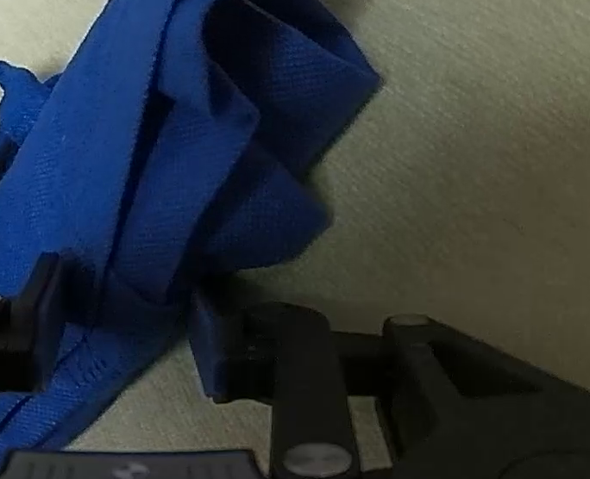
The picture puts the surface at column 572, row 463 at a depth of 6.5 centimeters.
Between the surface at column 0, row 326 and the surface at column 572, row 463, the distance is 8.3 centimeters.
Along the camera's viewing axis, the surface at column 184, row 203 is 12.5 centimeters out.
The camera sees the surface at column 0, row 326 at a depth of 9.2 centimeters.
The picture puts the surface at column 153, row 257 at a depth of 12.8 centimeters.
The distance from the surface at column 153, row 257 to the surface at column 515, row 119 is 9.3 centimeters.
